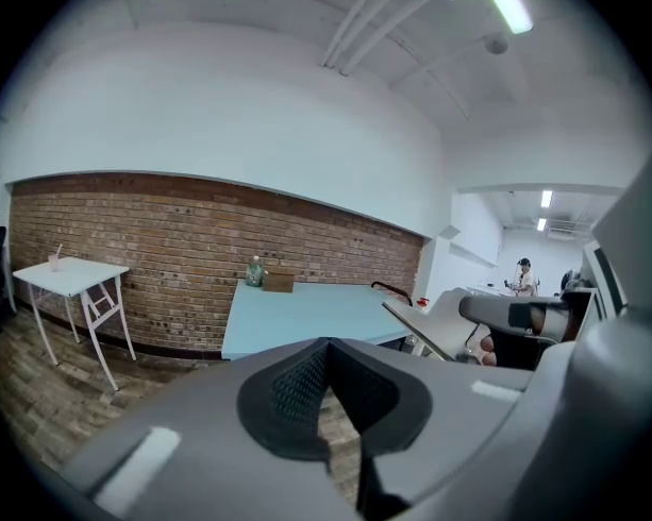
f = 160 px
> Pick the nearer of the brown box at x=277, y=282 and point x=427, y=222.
brown box at x=277, y=282
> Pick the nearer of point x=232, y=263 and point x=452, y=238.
point x=232, y=263
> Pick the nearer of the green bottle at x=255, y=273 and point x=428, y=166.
green bottle at x=255, y=273
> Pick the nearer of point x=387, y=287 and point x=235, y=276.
point x=235, y=276
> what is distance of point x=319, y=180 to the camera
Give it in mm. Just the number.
1097
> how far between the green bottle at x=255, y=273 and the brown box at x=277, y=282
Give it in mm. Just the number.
152
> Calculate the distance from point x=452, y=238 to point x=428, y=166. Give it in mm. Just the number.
1140
